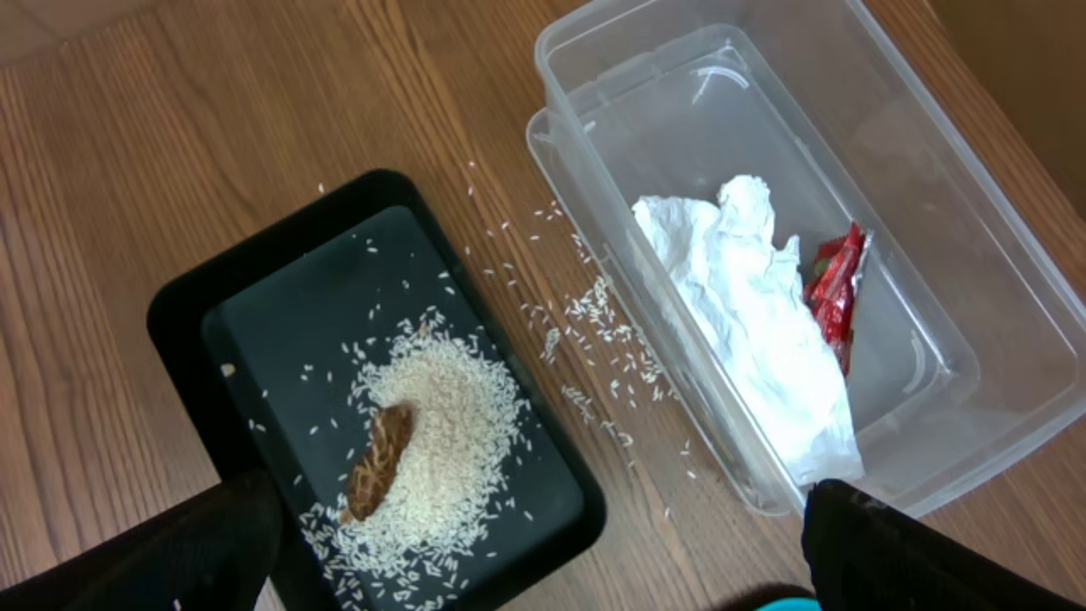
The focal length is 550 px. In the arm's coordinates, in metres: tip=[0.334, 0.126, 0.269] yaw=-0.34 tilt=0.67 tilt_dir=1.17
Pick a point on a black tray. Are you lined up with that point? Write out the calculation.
Black tray: pixel (262, 311)
Going straight down, the gripper lands at: (522, 445)
Offset right in the image ~ -0.180 m
Offset up in the image ~ 0.087 m
Image right, in the arm's axes = (cos(yaw), sin(yaw)) = (cos(-0.34), sin(-0.34)) = (0.943, -0.333)
Image up, in the arm's axes = (-sin(yaw), cos(yaw)) = (0.333, 0.943)
Move = offset right * image right + offset up * image up = -0.180 * (0.943, -0.333) + 0.087 * (0.333, 0.943) = (-0.141, 0.142) m
Goal = tip + move = (0.334, 0.126) + (-0.141, 0.142) = (0.193, 0.268) m
Length of the move = sqrt((-0.141)**2 + 0.142**2) = 0.200 m
Lined up (within 0.02 m)? 0.200 >= 0.02, so no
